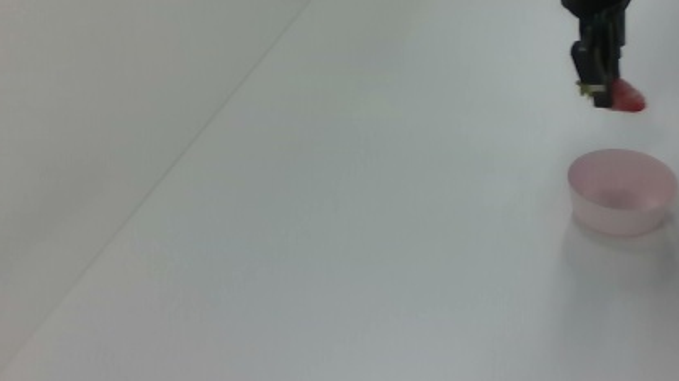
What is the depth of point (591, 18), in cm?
108.6
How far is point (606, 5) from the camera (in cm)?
107.6
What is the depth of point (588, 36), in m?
1.091
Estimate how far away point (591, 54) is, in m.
1.078
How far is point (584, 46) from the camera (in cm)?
108.4
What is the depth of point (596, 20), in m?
1.088
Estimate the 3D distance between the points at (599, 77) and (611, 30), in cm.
5.4
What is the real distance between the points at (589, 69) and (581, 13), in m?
0.062
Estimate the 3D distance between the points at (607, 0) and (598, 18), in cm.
2.5
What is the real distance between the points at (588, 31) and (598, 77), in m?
0.052
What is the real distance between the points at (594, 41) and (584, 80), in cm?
4.7
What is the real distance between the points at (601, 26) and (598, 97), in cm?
8.7
